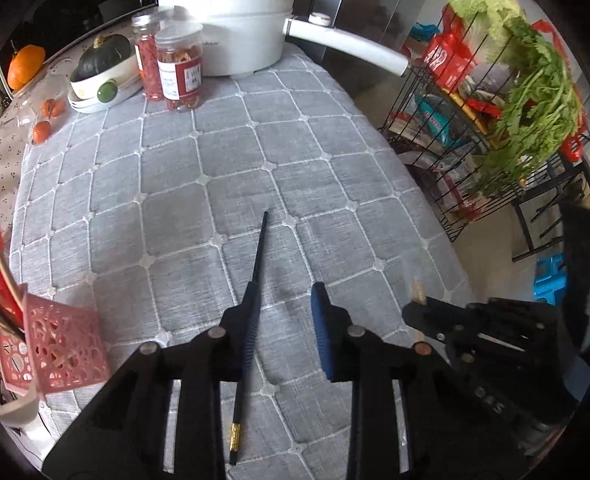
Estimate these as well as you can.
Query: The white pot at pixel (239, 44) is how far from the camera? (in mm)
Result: about 235 millimeters
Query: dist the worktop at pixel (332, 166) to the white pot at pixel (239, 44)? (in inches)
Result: about 8.8 inches
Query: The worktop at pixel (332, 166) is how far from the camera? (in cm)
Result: about 25.7 centimeters
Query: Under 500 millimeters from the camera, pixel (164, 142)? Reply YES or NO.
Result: YES
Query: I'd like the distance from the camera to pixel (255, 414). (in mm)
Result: about 145 millimeters
